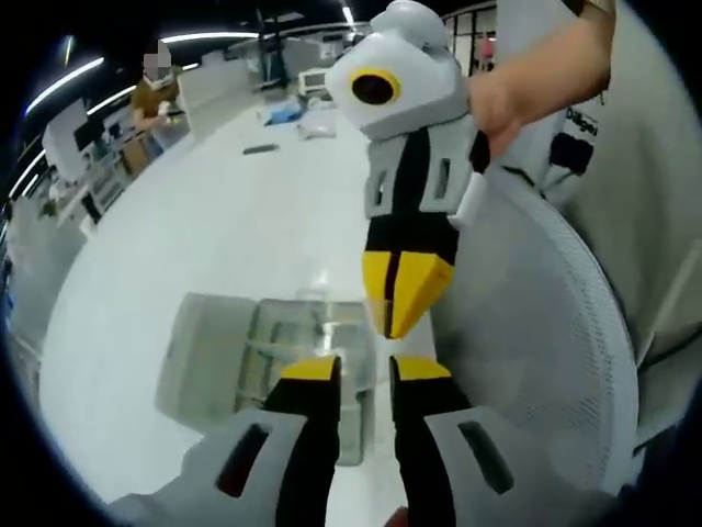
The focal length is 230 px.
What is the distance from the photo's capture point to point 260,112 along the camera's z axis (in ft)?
3.28

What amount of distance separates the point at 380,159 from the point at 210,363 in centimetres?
27.6

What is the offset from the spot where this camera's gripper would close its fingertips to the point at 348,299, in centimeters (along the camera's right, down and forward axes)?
(-1.4, 0.3, 16.5)

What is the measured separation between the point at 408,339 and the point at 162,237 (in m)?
0.53

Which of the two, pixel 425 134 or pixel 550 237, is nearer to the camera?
pixel 425 134

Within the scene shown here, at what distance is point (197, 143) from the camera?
0.80m

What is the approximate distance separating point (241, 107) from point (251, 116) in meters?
0.25

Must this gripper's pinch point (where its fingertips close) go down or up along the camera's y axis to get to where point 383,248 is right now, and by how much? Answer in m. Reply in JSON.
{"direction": "up", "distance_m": 0.055}

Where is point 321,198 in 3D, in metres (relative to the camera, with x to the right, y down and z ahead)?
(-0.075, -0.110, 0.431)

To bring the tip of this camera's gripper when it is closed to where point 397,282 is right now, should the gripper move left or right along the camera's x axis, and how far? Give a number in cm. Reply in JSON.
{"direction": "right", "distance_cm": 2.1}

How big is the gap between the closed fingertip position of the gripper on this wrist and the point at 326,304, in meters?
0.12

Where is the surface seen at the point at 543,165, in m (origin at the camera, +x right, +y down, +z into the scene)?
(1.243, -0.620, 1.141)

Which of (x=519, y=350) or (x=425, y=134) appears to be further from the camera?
(x=519, y=350)

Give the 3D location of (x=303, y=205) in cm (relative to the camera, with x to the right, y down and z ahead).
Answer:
(-10.8, -9.3, 41.6)

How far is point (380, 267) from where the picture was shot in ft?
0.42

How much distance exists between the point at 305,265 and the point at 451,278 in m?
0.24

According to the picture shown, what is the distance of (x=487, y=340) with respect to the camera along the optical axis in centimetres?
22.2

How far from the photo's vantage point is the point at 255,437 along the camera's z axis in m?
0.05

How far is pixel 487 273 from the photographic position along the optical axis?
0.24 m

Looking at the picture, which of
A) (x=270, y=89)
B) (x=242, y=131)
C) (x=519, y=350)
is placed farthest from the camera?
(x=270, y=89)

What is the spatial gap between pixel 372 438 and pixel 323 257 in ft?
0.81

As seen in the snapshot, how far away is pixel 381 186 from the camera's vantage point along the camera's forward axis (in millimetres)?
147

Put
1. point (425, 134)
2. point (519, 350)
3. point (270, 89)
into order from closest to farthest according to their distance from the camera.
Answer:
point (425, 134), point (519, 350), point (270, 89)

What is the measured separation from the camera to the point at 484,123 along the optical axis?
0.391 feet

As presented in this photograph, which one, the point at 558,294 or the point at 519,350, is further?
the point at 519,350

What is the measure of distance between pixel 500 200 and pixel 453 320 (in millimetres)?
152

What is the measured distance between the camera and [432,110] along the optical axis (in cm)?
10.6
